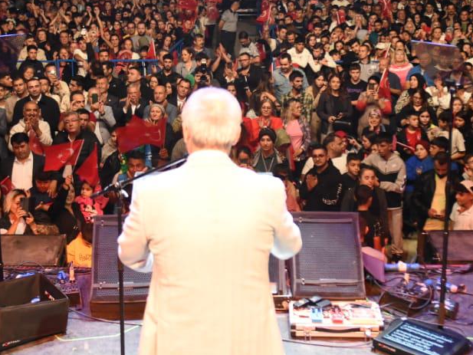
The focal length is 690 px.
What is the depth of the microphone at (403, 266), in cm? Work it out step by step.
Opposite edges: (384, 266), (425, 268)
Real size across the view ≈ 24.2 cm
Size in pixels = √((425 − 384)² + (268 − 266)²) = 41 px
Depth = focal length × real size ÷ size in pixels = 690 × 24.2 ÷ 41 = 407.3 cm
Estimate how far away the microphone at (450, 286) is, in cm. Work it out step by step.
Opposite edges: (423, 282), (466, 288)
Real size across the view ≈ 25.1 cm
Size in pixels = √((466 − 423)² + (288 − 282)²) = 43 px
Depth = focal length × real size ÷ size in pixels = 690 × 25.1 ÷ 43 = 402.8 cm
